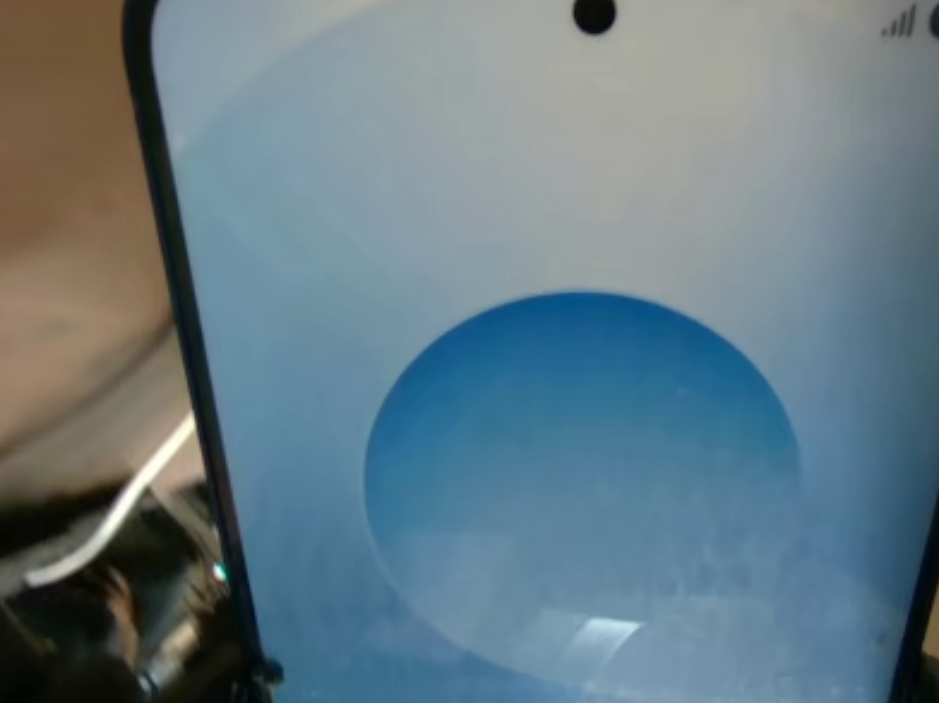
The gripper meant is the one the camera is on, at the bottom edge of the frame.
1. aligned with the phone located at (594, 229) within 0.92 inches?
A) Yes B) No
B
